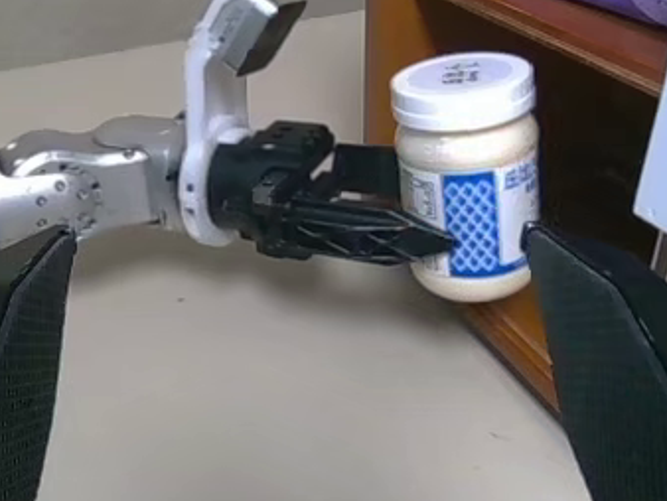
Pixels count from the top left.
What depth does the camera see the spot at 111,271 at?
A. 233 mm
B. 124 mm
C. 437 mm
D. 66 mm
C.
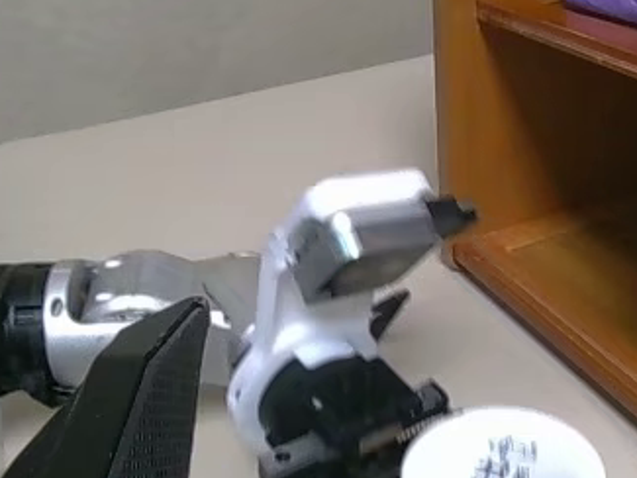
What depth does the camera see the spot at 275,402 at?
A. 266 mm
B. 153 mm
A.
